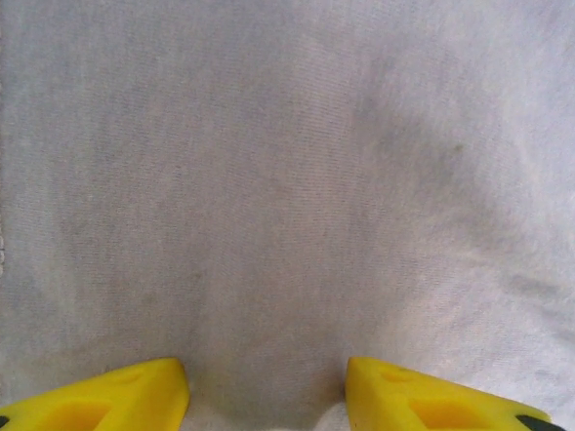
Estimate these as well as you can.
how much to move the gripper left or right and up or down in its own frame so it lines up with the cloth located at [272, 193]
Right: 0.3 cm, then up: 4.5 cm.

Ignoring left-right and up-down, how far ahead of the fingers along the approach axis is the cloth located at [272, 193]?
0.7 cm.

